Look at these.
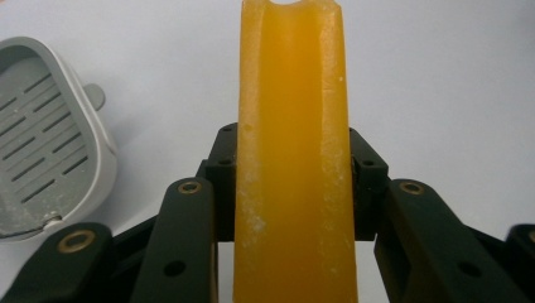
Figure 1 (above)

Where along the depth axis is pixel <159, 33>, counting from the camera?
Maybe 0.242 m.
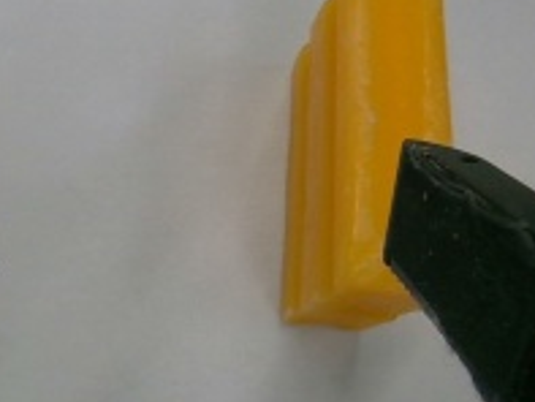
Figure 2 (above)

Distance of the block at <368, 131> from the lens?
0.165 m or so.
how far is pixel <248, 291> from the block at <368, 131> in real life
0.076 m or so.
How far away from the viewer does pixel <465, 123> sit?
0.254 m from the camera.
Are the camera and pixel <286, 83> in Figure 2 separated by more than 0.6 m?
No
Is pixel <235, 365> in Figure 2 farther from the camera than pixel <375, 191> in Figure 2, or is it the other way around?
Pixel <235, 365> in Figure 2 is further away.
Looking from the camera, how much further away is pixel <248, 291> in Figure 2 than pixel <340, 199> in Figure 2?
Around 0.049 m, I think.
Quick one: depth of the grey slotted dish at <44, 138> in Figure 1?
It's about 0.171 m away.
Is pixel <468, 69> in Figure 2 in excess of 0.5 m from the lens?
No
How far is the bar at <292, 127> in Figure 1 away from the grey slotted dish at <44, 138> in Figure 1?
About 0.174 m apart.
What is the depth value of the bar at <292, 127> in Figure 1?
I'd estimate 0.080 m.
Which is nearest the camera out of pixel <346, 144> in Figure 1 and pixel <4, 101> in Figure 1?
Pixel <346, 144> in Figure 1, by the look of it.
